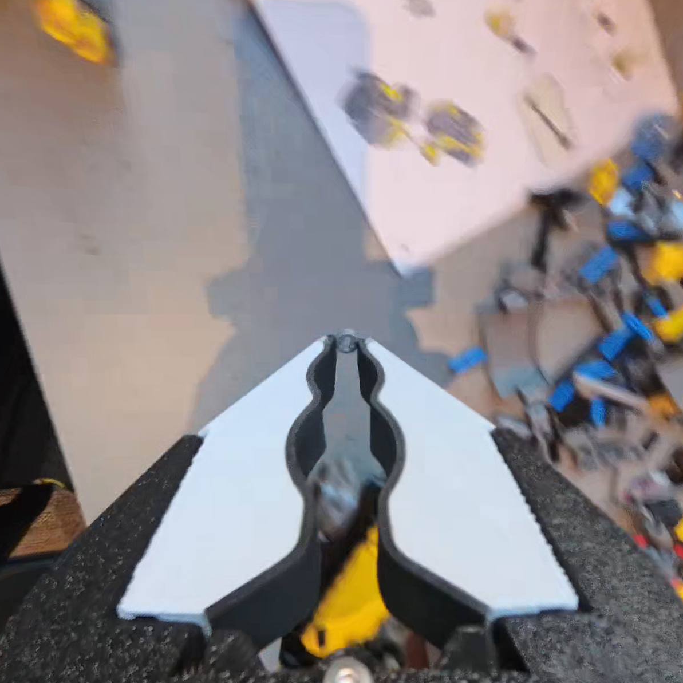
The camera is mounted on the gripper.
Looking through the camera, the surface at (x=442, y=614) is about 6.4 cm away.
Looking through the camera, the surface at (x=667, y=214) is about 19.1 cm away.
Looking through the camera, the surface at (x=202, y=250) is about 19.7 cm away.
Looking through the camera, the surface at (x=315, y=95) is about 18.5 cm away.
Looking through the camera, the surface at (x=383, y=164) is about 19.1 cm away.
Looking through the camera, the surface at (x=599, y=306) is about 20.0 cm away.
